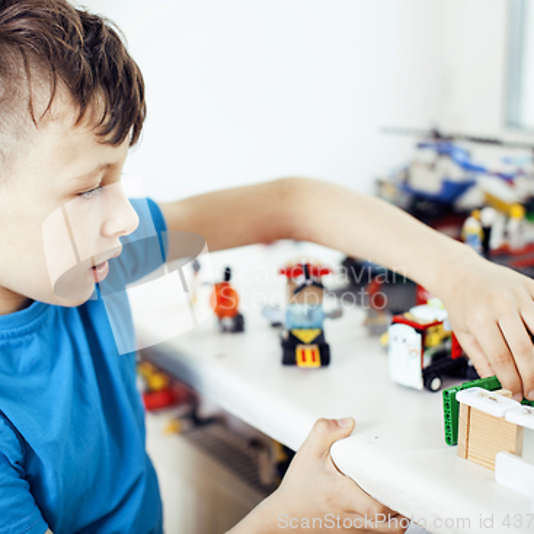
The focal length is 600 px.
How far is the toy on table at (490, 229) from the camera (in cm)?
64.7
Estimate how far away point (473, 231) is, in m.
0.678
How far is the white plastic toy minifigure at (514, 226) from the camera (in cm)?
72.9
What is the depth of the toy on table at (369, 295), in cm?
63.5
